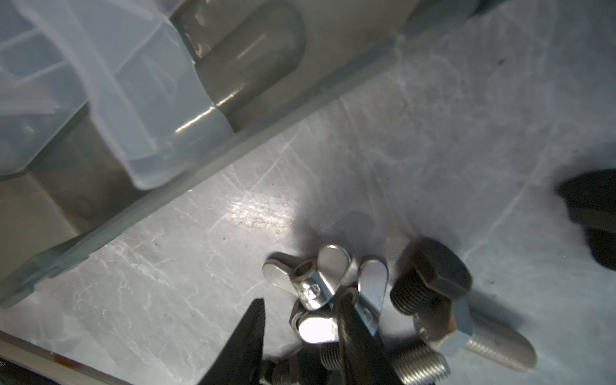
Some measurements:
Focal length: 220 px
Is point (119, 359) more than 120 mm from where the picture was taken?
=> yep
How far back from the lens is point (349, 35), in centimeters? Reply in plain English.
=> From where the picture was taken, point (349, 35) is about 8.3 cm away.
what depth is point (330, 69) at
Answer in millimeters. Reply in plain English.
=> From the viewpoint of this photo, point (330, 69) is 88 mm away.
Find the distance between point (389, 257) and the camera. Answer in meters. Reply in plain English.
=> The camera is separated from point (389, 257) by 0.109 m.
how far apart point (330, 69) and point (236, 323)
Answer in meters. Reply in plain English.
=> As the crow flies, point (330, 69) to point (236, 323) is 0.155 m.
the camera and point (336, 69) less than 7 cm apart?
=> nope
